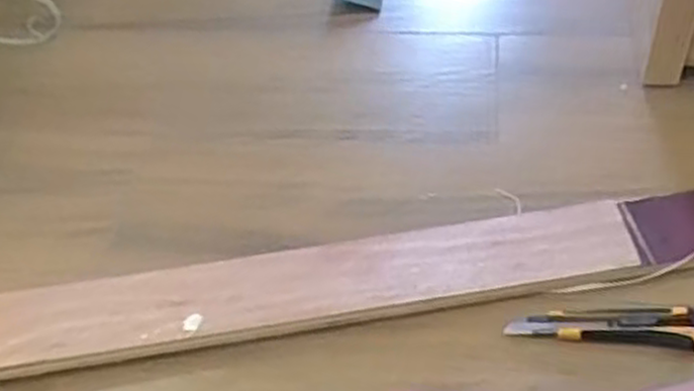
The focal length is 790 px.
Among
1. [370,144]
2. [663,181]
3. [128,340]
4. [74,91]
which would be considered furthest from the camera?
[74,91]

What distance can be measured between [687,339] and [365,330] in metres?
0.280

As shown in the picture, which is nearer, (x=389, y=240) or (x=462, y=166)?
(x=389, y=240)

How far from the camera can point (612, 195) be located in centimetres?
81.9

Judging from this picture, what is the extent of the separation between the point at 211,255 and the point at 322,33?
37.8cm

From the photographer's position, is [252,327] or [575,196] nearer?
[252,327]

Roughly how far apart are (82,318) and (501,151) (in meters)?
0.468

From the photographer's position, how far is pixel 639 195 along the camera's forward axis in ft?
2.638

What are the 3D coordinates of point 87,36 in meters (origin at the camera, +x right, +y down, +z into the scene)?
(-0.356, -0.218, 1.094)

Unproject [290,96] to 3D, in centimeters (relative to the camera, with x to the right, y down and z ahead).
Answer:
(-7.0, -12.2, 97.7)

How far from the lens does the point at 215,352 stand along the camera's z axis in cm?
71.1

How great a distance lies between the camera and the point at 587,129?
884 millimetres

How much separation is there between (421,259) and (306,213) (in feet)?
0.522

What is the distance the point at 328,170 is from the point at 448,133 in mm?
145

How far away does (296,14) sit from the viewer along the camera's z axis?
108.7 cm

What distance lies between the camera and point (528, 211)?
30.95 inches

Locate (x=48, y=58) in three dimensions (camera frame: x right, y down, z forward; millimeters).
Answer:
(-396, -183, 1061)

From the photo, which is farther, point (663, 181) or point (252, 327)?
point (663, 181)

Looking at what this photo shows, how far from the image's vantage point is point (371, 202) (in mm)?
829

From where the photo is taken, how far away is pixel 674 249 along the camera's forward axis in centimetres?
73.6

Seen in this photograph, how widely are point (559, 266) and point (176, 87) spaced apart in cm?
53.3

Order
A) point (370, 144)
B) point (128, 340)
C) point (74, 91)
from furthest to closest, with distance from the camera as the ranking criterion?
point (74, 91), point (370, 144), point (128, 340)

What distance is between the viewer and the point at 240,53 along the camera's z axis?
1.049 metres
